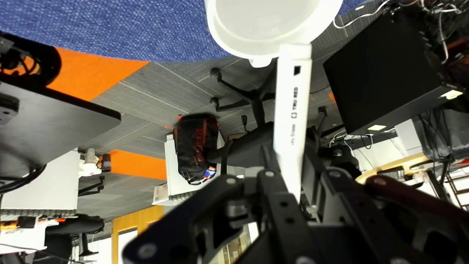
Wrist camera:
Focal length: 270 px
**The black backpack at (196,127) length? No need to be exact.**
Roughly 0.57 m.

**To pick up the black backpack at (196,127), how wide is it across? No need to be exact.**
Close to 0.33 m.

**Next: the cup at (253,25) or the black backpack at (196,127), which is closer to the camera?**
Pretty sure it's the cup.

